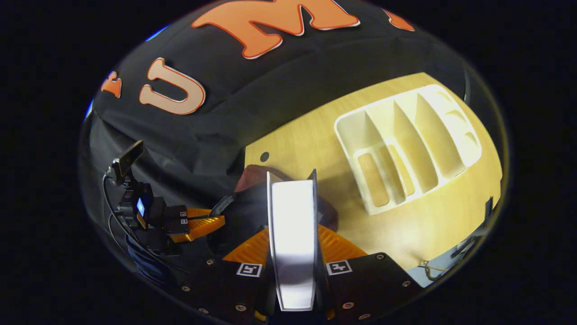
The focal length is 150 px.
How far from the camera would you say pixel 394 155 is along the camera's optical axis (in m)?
0.353

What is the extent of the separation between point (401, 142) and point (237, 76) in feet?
1.775

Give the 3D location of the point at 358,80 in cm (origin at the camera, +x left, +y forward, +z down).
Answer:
(-26.8, 42.5, -38.0)

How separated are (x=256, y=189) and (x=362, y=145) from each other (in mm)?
325

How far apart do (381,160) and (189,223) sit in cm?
51.0

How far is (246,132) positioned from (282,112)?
0.218 metres

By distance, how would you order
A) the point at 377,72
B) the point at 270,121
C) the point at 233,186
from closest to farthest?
the point at 377,72, the point at 270,121, the point at 233,186

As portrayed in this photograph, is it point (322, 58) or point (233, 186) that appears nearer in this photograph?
point (322, 58)

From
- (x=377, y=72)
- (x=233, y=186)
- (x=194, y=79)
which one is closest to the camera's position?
(x=194, y=79)

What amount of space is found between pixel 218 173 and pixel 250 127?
0.336 m

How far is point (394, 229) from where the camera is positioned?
0.968 ft

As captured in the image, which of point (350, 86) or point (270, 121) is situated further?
point (270, 121)

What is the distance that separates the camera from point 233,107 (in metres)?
0.486

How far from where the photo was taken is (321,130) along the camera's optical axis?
0.564 m

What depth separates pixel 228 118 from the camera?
1.793ft

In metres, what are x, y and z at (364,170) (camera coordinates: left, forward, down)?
(-0.230, 0.404, 0.013)

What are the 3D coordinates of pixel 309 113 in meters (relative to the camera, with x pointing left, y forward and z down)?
(-0.094, 0.632, -0.280)

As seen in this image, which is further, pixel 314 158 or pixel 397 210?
pixel 314 158

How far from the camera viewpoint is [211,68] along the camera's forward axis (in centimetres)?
28.1

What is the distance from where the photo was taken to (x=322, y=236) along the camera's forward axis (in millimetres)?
110

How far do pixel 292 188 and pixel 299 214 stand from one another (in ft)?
0.078

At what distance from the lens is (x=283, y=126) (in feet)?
2.280

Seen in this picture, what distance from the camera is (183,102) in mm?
386
